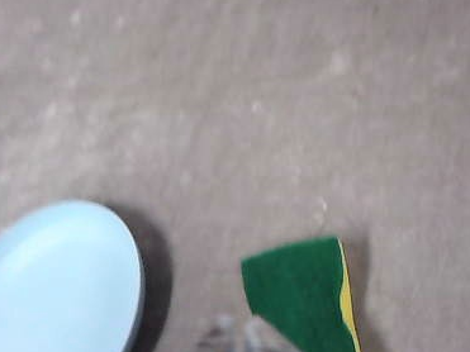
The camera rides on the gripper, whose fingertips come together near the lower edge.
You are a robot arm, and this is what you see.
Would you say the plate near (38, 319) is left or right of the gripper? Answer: left
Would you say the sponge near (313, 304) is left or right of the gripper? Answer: right
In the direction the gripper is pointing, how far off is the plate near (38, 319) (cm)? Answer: 29.3 centimeters
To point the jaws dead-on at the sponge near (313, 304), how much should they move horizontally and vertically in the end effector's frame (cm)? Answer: 4.4 centimeters right, then 9.5 centimeters down
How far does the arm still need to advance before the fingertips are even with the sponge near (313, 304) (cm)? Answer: 18.5 centimeters
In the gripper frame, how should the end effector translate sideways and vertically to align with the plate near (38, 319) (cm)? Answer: 16.4 centimeters left, then 16.9 centimeters down
